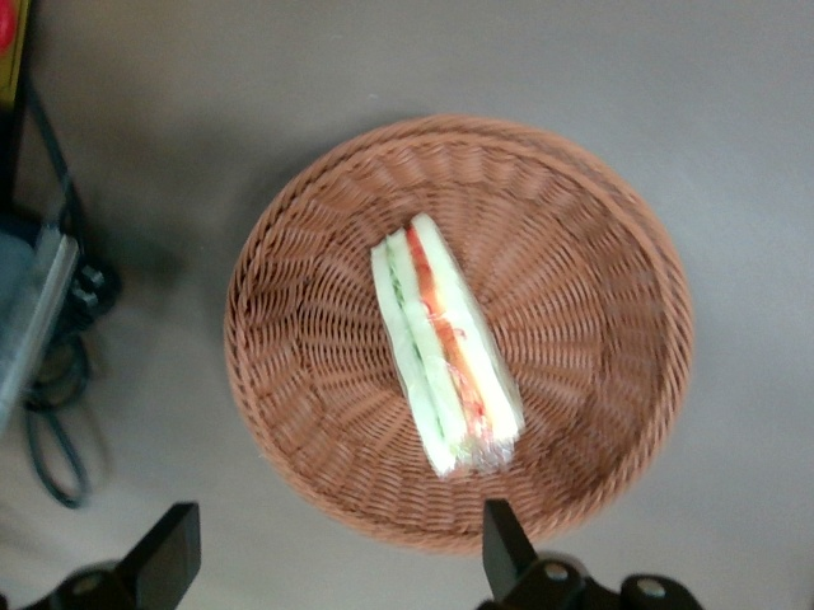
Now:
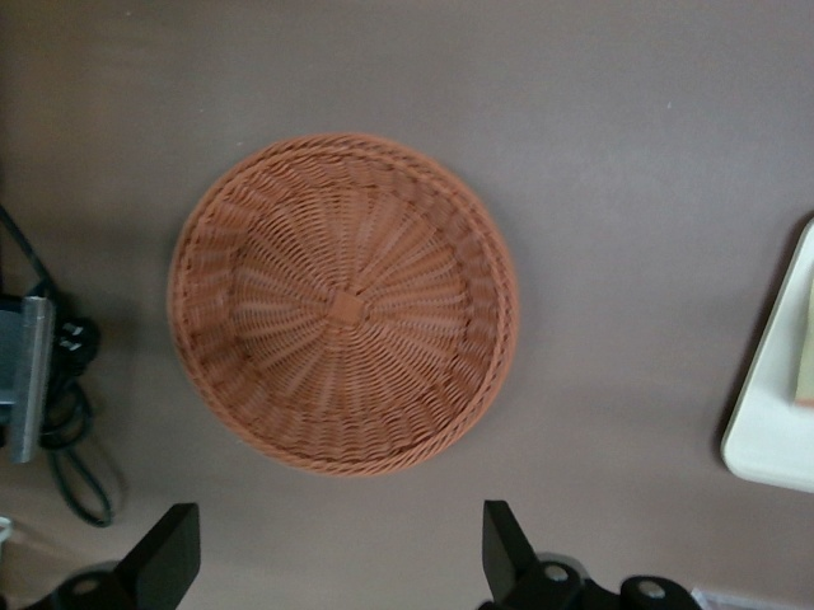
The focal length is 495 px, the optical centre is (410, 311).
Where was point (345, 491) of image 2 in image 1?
[373, 541]
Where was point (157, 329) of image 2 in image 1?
[197, 299]
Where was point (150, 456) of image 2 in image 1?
[149, 444]
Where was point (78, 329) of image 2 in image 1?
[97, 275]
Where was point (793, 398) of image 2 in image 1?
out of view
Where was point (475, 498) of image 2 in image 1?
hidden
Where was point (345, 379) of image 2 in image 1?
hidden
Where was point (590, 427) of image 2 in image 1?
[684, 546]
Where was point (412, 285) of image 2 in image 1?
[540, 336]
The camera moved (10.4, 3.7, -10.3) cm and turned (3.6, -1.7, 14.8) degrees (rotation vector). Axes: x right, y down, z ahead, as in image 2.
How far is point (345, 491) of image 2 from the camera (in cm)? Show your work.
Same point in image 1: (373, 541)
Lens distortion: small
With the camera's turn undone = (373, 541) rotated by (-3.6, 1.7, -14.8) degrees = (453, 580)
Parallax in x = 453 - 345 = 108 px
Pixels from centre = 453 - 410 = 43 px
Depth = (focal length · move right - pixels from centre · move ahead) / parallax = (495 · 10.4 - 43 · (-10.3)) / 108 = (5148 - (-442.9)) / 108 = 5590.9 / 108 = 51.8 cm
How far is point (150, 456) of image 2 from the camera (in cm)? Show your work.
Same point in image 1: (149, 444)
Lens distortion: small
With the camera's turn undone = (149, 444) rotated by (-3.6, 1.7, -14.8) degrees = (208, 537)
Parallax in y = 537 - 456 = 81 px
Pixels from centre = 537 - 311 = 226 px
Depth = (focal length · move down - pixels from centre · move ahead) / parallax = (495 · 3.7 - 226 · (-10.3)) / 81 = (1831.5 - (-2327.8)) / 81 = 4159.3 / 81 = 51.3 cm
